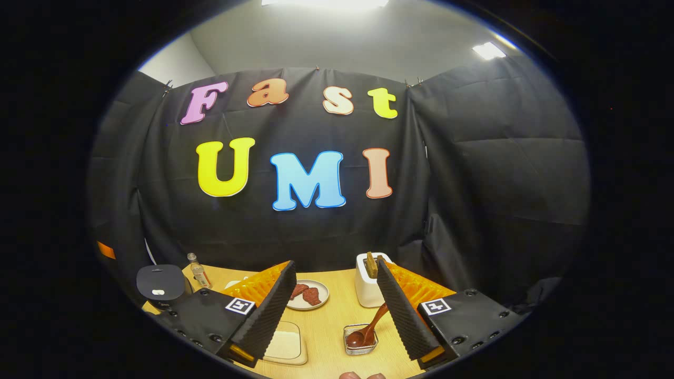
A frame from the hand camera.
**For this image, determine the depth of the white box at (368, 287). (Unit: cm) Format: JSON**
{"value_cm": 43.3}

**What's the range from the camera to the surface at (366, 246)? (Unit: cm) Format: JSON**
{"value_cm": 90.4}

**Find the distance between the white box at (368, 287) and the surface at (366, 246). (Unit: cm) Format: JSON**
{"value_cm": 47.6}

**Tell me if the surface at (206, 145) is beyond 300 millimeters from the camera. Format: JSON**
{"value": true}

